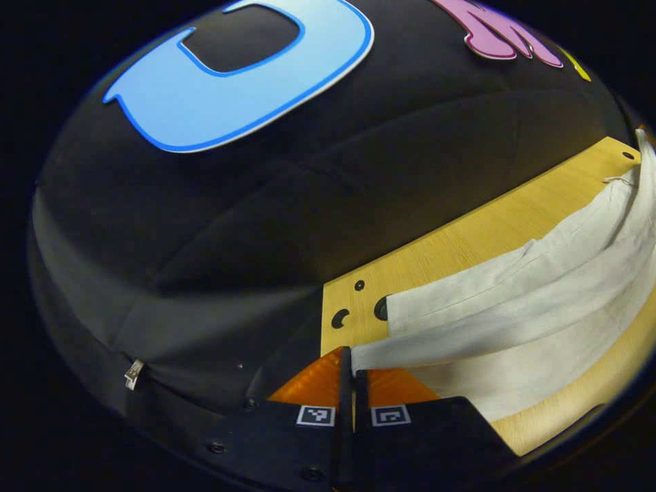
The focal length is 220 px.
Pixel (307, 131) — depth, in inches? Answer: 8.0 in
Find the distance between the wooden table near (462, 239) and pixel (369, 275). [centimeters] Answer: 20.4 cm
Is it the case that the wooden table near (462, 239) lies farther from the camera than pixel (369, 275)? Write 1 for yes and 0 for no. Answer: 0
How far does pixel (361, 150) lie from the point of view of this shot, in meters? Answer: 0.230 m
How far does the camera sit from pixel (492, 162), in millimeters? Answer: 251 mm
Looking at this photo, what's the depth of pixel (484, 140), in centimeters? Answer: 21.8 cm
